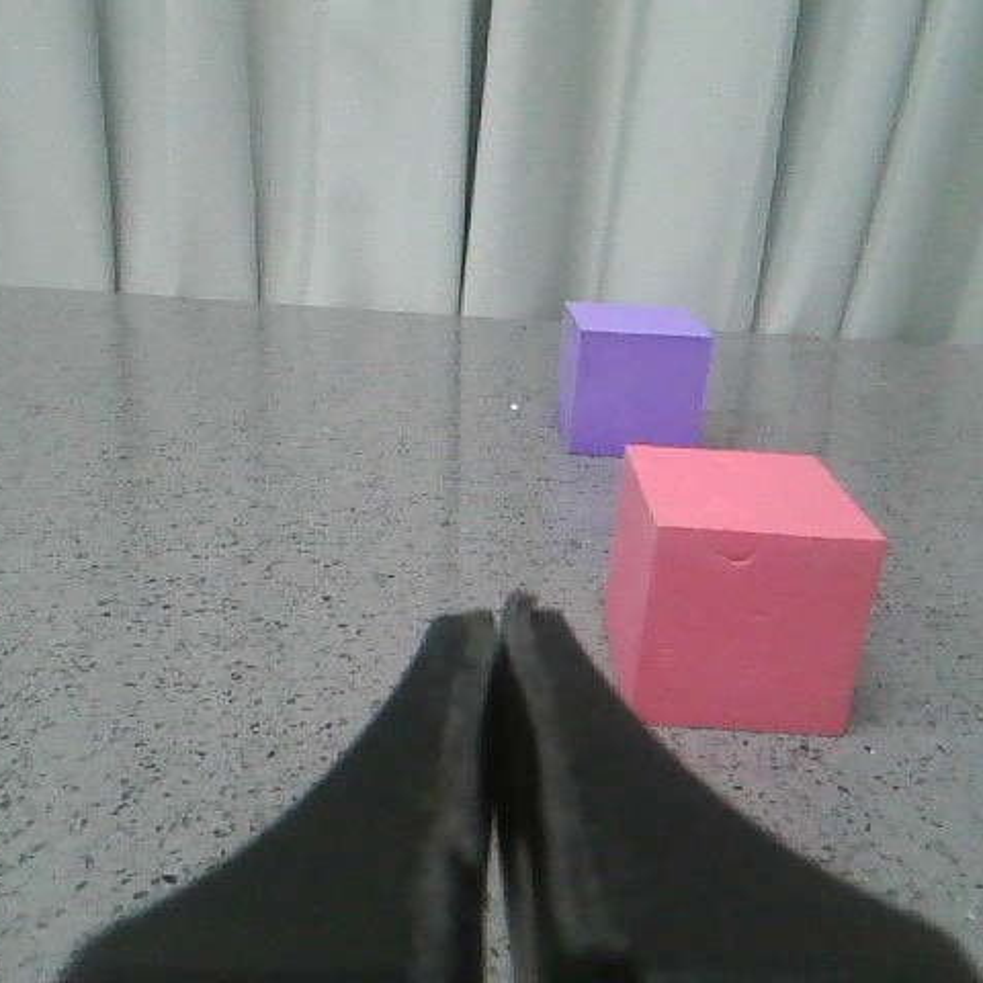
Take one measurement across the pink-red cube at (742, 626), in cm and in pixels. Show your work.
Actual size ≈ 8.2 cm
Opposite edges: (736, 727), (753, 453)
Size in the image = √((753 − 736)² + (727 − 453)²) = 275 px
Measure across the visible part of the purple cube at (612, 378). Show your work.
Actual size ≈ 6.9 cm
Opposite edges: (559, 376), (706, 384)
Size in the image = √((706 − 559)² + (384 − 376)²) = 147 px
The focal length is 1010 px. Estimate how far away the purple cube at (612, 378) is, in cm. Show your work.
Distance = focal length × actual size / size in the image = 1010 × 6.9 / 147 = 47.4 cm
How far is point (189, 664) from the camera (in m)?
0.290
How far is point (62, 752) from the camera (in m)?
0.251
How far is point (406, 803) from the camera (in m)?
0.074
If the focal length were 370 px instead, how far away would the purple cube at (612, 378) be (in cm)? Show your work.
Distance = focal length × actual size / size in the image = 370 × 6.9 / 147 = 17.4 cm
